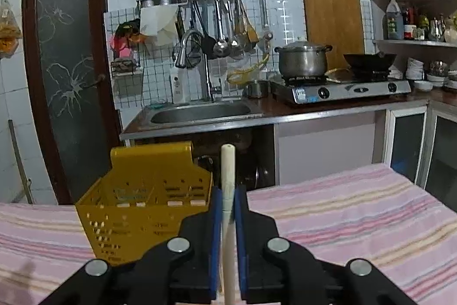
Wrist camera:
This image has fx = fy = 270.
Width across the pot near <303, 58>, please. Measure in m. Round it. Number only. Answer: 0.23
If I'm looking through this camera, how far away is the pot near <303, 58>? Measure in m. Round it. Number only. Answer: 1.19
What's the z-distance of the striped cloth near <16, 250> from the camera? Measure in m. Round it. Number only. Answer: 0.31
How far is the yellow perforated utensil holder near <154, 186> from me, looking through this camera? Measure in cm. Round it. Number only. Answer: 32
